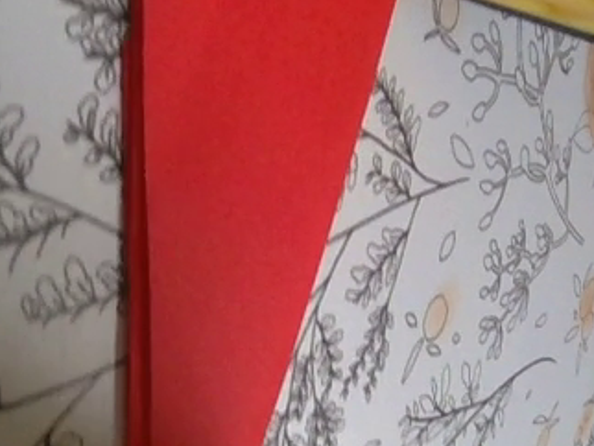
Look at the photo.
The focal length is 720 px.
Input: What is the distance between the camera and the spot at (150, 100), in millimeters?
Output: Approximately 76 mm.
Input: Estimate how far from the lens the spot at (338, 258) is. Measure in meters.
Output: Approximately 0.110 m.
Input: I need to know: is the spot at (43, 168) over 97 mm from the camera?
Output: No
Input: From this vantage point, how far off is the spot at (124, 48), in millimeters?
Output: Around 74 mm.
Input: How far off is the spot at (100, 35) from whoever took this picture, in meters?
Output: Around 0.071 m.
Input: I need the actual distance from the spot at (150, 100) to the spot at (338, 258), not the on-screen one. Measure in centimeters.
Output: Around 4.5 cm.
